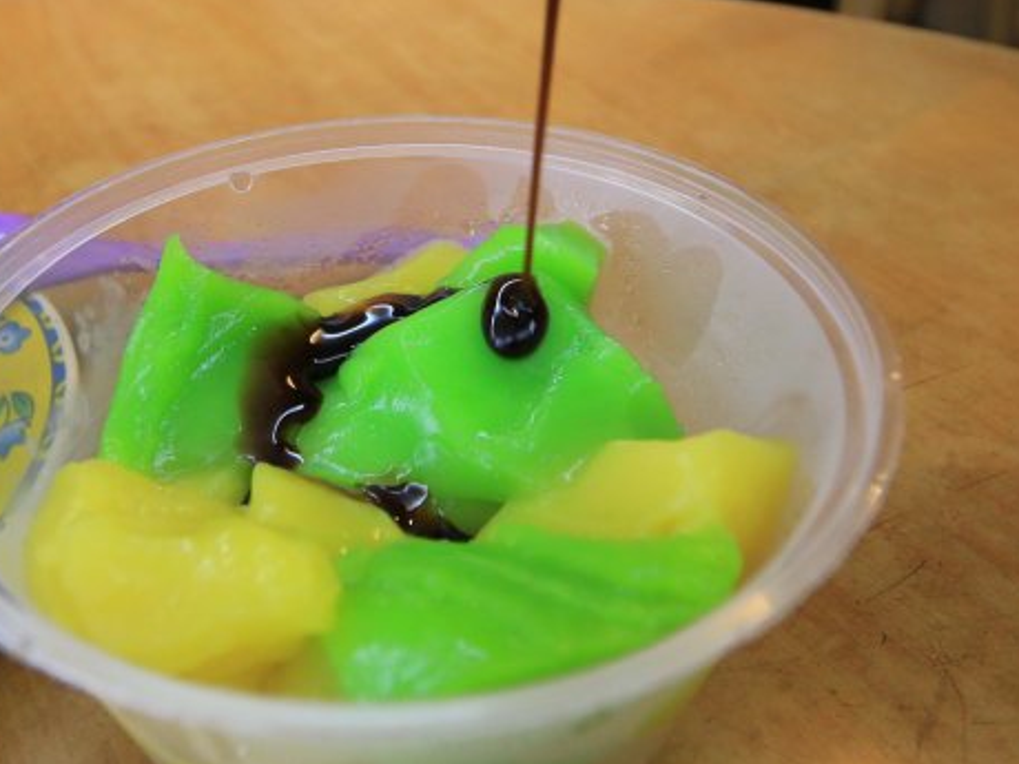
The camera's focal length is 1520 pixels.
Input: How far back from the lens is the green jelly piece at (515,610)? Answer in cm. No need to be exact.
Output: 14 centimeters
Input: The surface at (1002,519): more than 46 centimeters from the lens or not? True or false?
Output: false
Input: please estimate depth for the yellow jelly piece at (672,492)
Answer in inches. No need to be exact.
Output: 6 inches
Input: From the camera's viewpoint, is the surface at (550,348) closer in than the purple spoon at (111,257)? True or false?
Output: true
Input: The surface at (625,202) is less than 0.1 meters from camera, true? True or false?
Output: false
